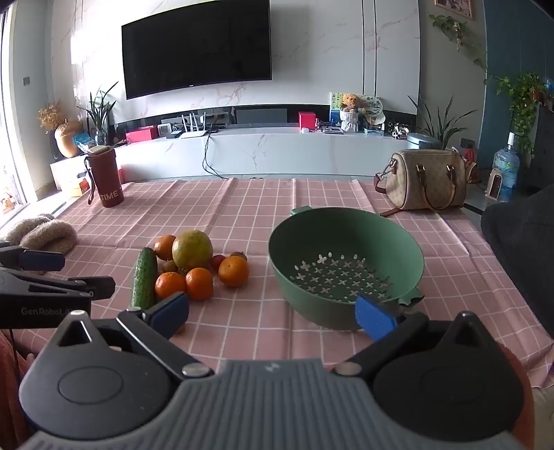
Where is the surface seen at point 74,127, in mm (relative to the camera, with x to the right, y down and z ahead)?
(-1833, -970, 1722)

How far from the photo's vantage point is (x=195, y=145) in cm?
174.3

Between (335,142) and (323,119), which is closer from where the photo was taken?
(335,142)

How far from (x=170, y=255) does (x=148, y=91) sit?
1.876 meters

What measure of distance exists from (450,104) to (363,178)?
3.277 ft

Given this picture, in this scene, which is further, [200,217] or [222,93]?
[222,93]

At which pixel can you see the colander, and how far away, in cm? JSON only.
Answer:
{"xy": [346, 267], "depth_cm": 38.8}

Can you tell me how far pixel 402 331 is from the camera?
70 mm

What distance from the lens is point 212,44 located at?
1450 millimetres

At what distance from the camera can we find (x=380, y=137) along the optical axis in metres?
1.650

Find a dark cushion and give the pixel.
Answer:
[519, 249]

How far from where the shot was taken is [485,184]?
70.93 inches

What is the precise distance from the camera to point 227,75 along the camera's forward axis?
159.3 cm

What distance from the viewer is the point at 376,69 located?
1572 mm

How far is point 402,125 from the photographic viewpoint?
5.641 feet

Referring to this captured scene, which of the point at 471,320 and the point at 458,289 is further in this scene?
the point at 458,289

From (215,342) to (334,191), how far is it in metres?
0.467

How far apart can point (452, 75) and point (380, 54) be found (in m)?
0.702

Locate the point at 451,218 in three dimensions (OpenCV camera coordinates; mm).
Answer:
(416, -34, 501)
